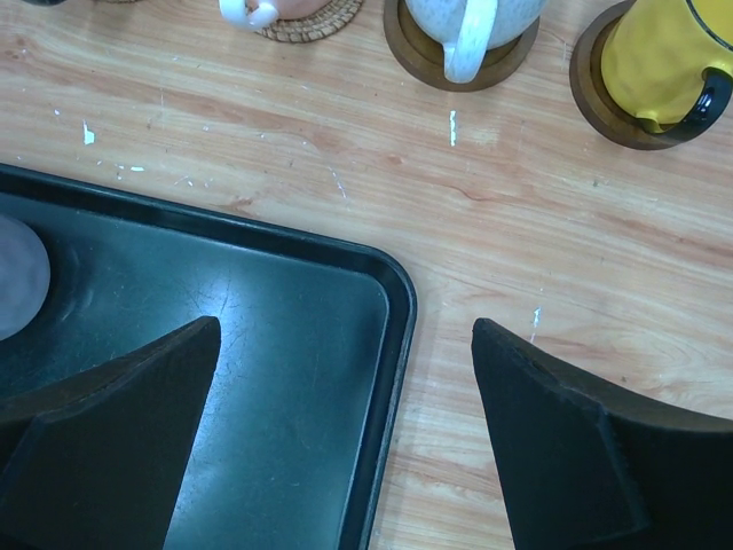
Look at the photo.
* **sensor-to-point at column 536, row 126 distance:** 314 mm.
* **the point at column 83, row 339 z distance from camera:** 287 mm.
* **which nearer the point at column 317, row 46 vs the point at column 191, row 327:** The point at column 191, row 327.
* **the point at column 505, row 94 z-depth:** 316 mm.
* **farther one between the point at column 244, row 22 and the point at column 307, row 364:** The point at column 307, row 364.
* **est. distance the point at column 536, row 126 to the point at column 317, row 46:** 166 mm.
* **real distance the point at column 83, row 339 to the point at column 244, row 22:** 221 mm.
